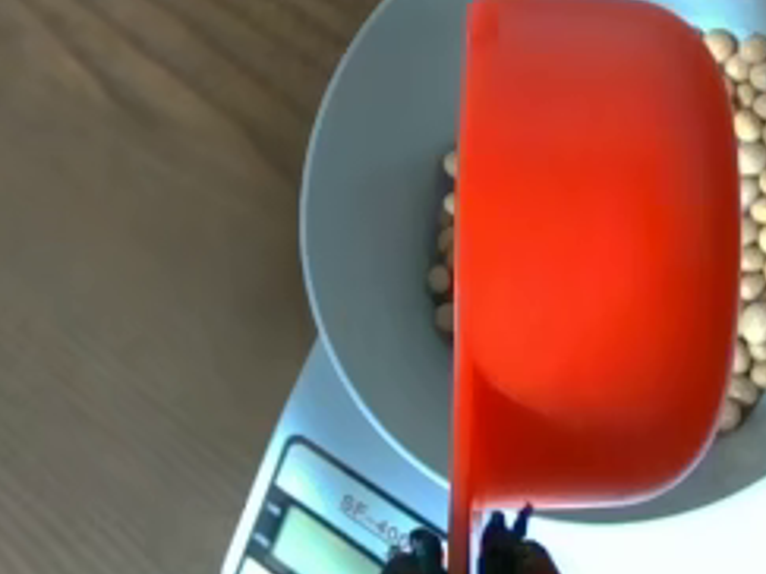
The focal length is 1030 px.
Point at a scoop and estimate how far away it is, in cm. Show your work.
Pixel: (597, 193)
Edge pixels: (454, 311), (735, 315)
Apparent span = √((735 - 454)² + (315 - 311)²) = 281 px
Real span ≈ 2.6 cm
Depth = focal length · real span / apparent span = 1030 · 2.6 / 281 = 9.5 cm
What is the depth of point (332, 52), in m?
0.313
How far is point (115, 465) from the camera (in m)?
0.337
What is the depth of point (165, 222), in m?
0.336
